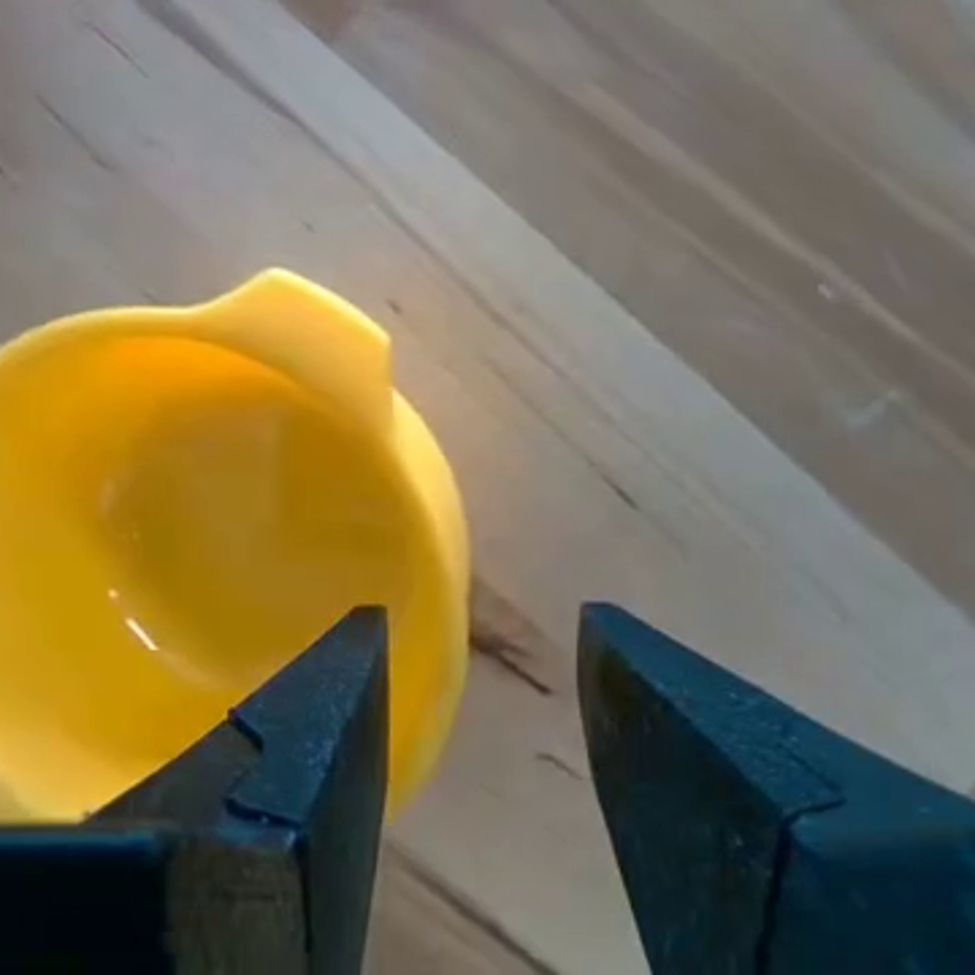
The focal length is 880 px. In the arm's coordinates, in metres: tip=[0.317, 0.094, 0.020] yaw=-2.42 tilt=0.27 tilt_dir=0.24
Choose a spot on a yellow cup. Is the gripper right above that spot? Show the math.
Yellow cup: pixel (166, 486)
Going straight down, the gripper lands at: (521, 566)
Gap right in the picture ≈ -0.055 m
Gap up in the picture ≈ 0.012 m
Picture right, in the arm's axes = (cos(yaw), sin(yaw)) = (cos(-2.42), sin(-2.42)) = (-0.751, -0.661)
Picture up, in the arm's axes = (-sin(yaw), cos(yaw)) = (0.661, -0.751)
Move = gap right × picture right + gap up × picture up = -0.055 × (-0.751, -0.661) + 0.012 × (0.661, -0.751) = (0.049, 0.027) m
Target = tip + move = (0.317, 0.094) + (0.049, 0.027) = (0.366, 0.121) m
Distance to move = √(0.049² + 0.027²) = 0.056 m
Lined up (within 0.02 m)? 0.056 ≥ 0.02, so no
